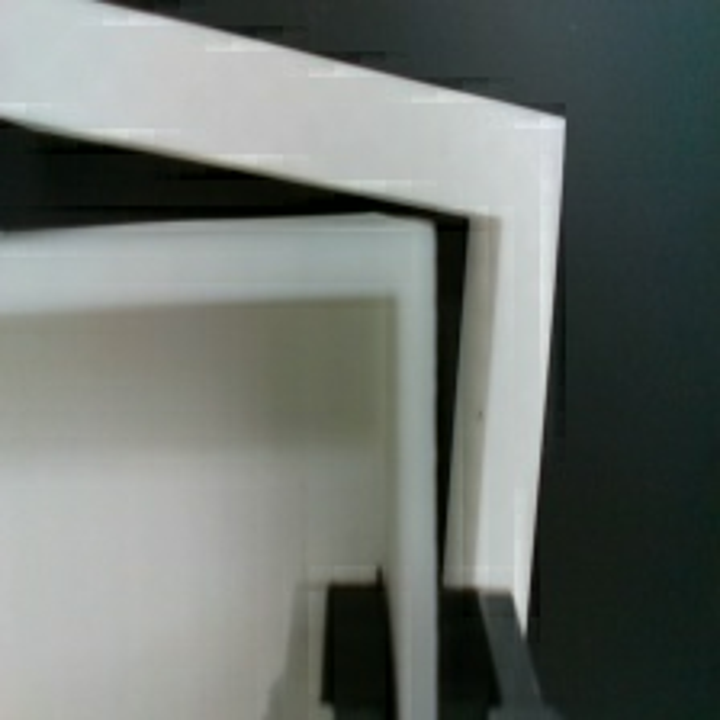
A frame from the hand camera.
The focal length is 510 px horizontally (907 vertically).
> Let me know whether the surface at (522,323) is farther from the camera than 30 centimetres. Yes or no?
No
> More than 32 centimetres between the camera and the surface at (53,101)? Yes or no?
No
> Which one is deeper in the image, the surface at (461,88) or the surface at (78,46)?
The surface at (461,88)
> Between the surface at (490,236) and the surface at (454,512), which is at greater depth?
The surface at (454,512)
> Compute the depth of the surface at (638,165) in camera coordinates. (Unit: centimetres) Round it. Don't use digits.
Twenty centimetres
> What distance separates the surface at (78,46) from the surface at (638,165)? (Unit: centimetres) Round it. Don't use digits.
Twenty centimetres
